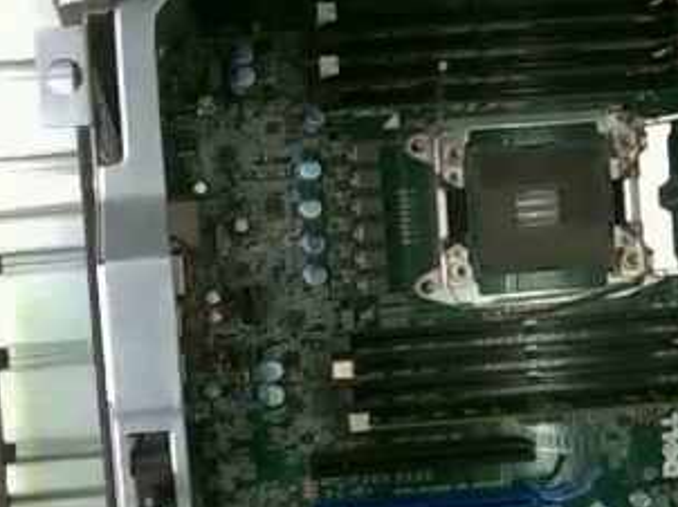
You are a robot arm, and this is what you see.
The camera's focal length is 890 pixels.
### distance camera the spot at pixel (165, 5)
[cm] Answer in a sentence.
That's 22.3 cm.

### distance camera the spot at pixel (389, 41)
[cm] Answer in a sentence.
I'd say 36.5 cm.

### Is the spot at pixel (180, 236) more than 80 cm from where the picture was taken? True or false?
false

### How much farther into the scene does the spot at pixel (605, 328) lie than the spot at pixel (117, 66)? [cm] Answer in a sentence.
The spot at pixel (605, 328) sits 16.0 cm further back.

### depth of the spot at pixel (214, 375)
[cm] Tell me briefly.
Depth: 34.6 cm.

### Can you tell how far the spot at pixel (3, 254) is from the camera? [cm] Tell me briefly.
Approximately 35.4 cm.

